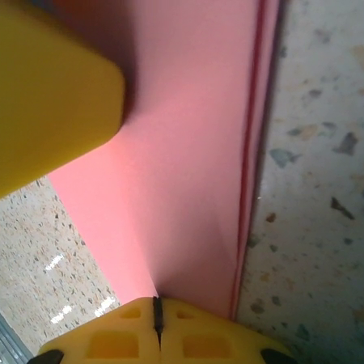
Operator: In the tool frame, what's the up-or-down component of the offset to the flat paper at (188,161) from the tool axis, in cm?
Robot: up 5.0 cm
Operator: what sideways move puts the gripper in line with the flat paper at (188,161), in cm?
Robot: right 0.5 cm
Operator: Compute the depth of the flat paper at (188,161) in camera coordinates. Report lengths in cm.
Robot: around 6.6 cm
